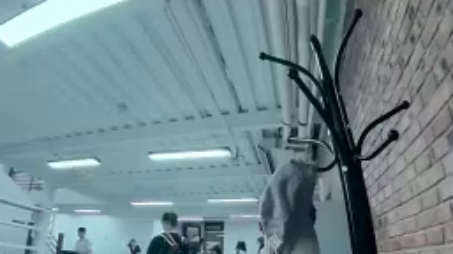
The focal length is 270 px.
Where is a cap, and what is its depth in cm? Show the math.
Location: (286, 201)
Edge pixels: (266, 232), (315, 230)
Size in the image = √((315 - 266)² + (232 - 230)²) = 49 px
Real size ≈ 10.0 cm
Distance from the camera = focal length × real size / size in the image = 270 × 10.0 / 49 = 55.1 cm
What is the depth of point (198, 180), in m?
4.104
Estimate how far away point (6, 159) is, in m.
3.950
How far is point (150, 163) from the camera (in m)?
4.071
